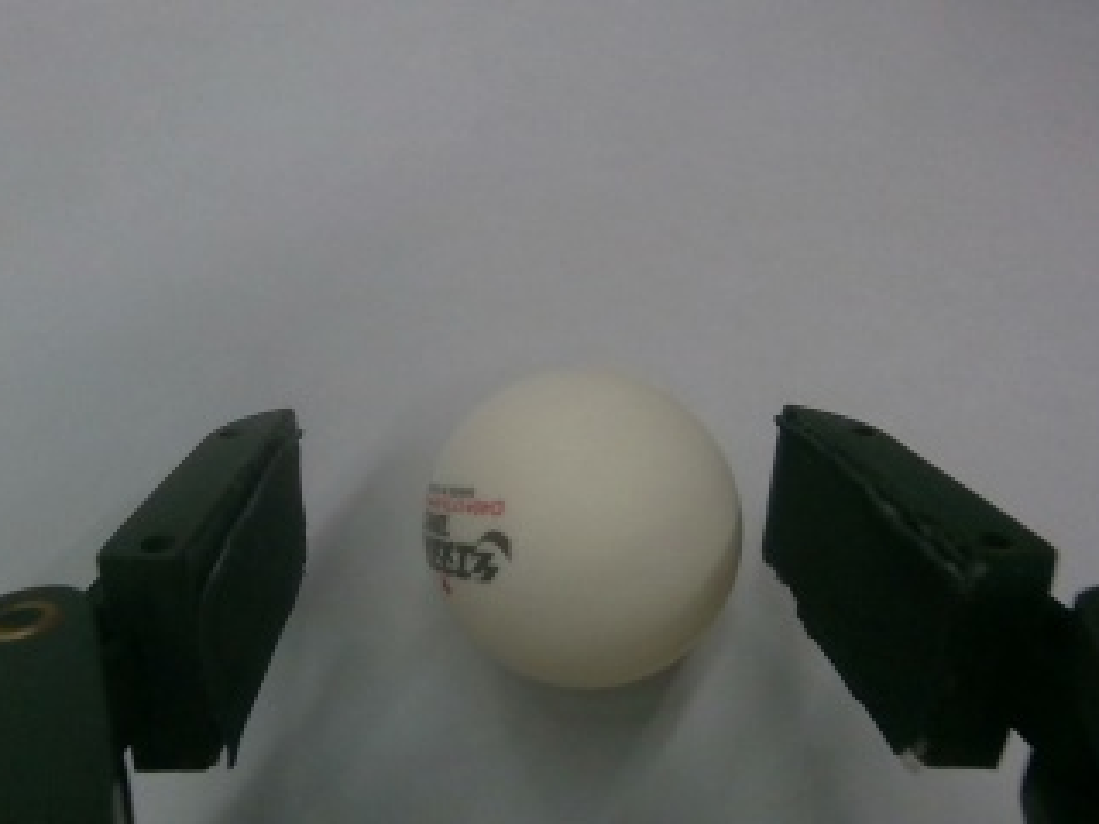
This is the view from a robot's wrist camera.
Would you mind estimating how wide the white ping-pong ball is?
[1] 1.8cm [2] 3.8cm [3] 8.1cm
[2]
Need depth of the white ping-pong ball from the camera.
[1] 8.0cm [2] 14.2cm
[1]
